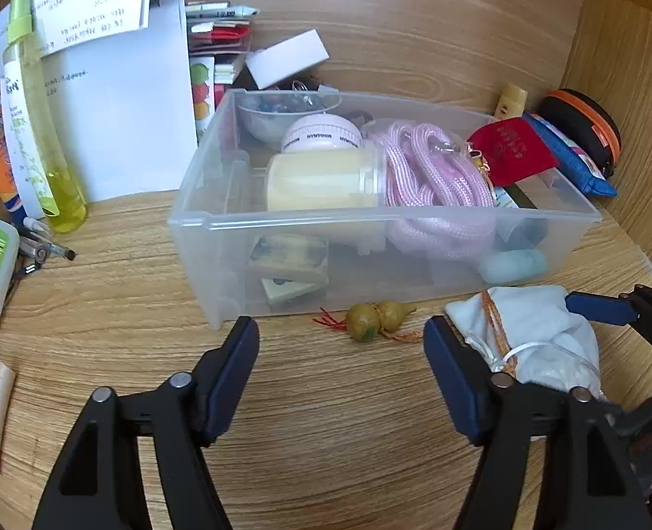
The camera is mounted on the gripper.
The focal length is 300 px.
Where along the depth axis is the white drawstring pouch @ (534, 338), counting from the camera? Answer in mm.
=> Estimated at 120 mm.
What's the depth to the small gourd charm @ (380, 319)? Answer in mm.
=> The depth is 151 mm.
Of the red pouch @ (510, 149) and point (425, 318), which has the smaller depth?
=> Point (425, 318) is closest.
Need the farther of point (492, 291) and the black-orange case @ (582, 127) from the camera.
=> The farther one is the black-orange case @ (582, 127).
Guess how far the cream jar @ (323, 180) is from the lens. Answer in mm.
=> It's about 151 mm away.
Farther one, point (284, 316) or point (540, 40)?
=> Looks like point (540, 40).
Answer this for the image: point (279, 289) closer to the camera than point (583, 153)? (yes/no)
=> Yes
